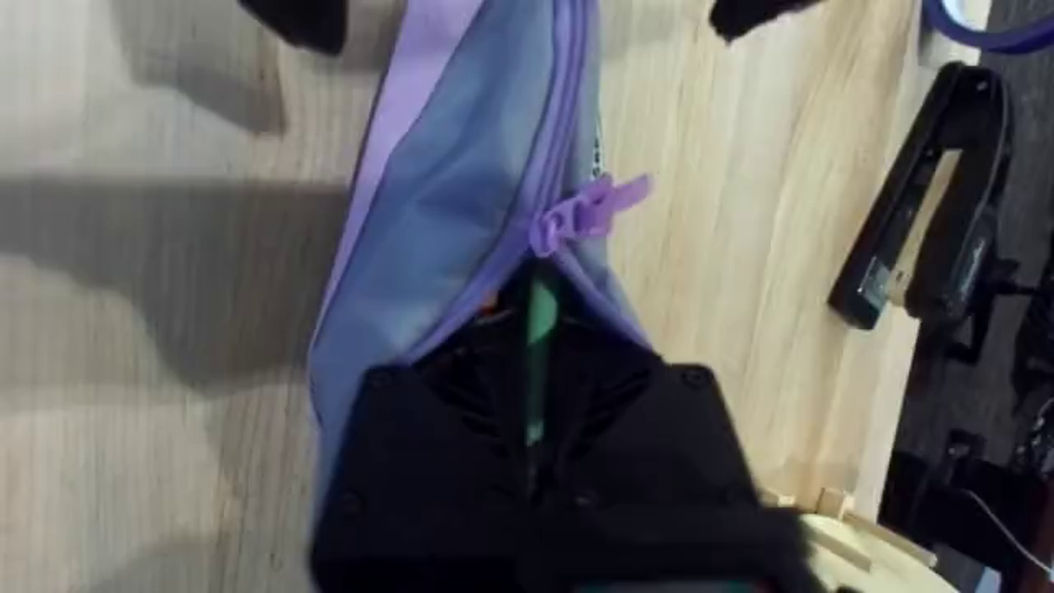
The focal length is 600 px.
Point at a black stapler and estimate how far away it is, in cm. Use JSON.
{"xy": [919, 262], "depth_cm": 35.4}
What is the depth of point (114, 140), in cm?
18.8
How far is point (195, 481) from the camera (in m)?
0.217
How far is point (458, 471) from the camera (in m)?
0.134
